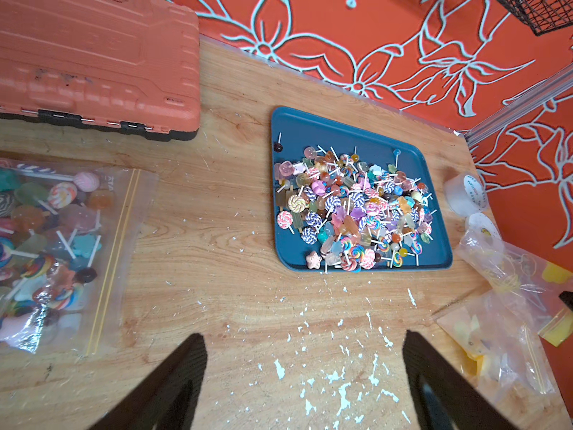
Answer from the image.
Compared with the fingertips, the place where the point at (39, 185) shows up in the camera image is higher.
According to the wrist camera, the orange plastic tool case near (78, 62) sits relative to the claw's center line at 10 cm up.
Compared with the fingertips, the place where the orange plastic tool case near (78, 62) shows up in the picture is higher.
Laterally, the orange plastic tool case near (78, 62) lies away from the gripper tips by 24 cm to the left.
